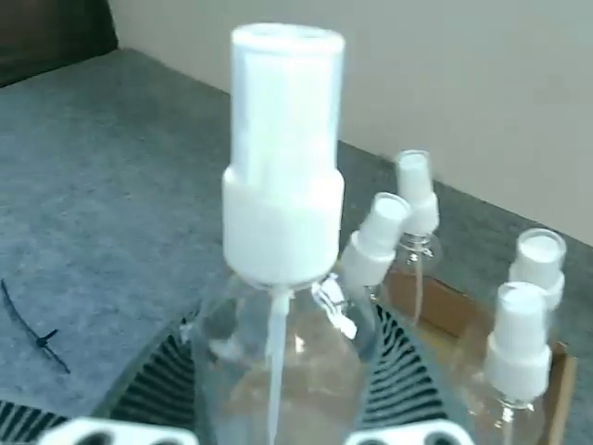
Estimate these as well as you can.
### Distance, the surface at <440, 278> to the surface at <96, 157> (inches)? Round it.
14 inches

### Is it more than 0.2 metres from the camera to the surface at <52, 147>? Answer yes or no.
yes

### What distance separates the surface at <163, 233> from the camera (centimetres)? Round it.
37 centimetres

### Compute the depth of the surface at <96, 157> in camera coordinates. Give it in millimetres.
443 millimetres

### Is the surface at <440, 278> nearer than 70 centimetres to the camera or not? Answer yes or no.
yes

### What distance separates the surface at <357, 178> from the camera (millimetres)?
438 millimetres

